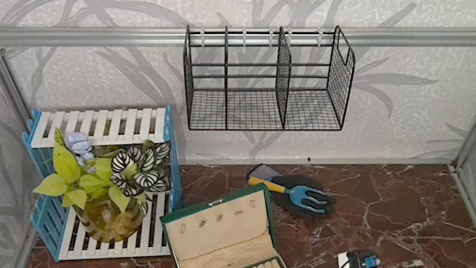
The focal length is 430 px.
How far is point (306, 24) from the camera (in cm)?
97.1
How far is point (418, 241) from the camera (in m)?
1.070
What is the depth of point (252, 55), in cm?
102.9
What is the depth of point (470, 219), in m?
1.121
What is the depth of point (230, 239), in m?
0.928
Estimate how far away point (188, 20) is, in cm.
95.6
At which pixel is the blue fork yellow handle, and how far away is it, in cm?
(299, 196), 112.0 cm
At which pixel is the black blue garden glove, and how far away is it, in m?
(261, 172), 1.198 m
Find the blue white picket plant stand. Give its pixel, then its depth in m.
(105, 182), 0.851 m
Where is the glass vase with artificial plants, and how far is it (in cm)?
(107, 188), 84.9 cm
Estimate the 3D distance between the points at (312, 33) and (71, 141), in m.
0.560
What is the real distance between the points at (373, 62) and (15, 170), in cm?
93.7
